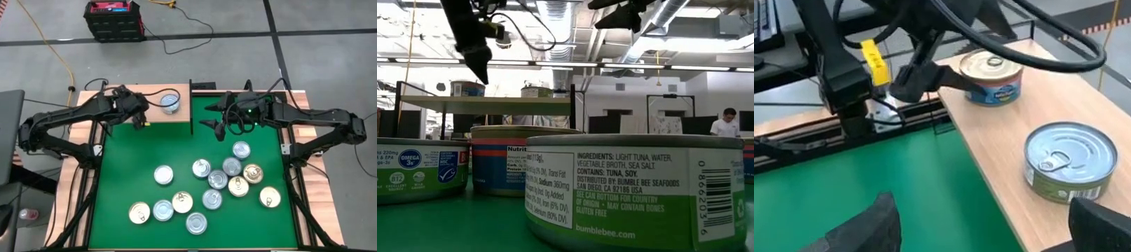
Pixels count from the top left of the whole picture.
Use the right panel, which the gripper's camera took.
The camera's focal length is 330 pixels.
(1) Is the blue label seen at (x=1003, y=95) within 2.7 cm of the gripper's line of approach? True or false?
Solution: False
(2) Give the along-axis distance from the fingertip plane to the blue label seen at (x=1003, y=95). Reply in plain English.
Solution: 33.0 cm from the fingertips.
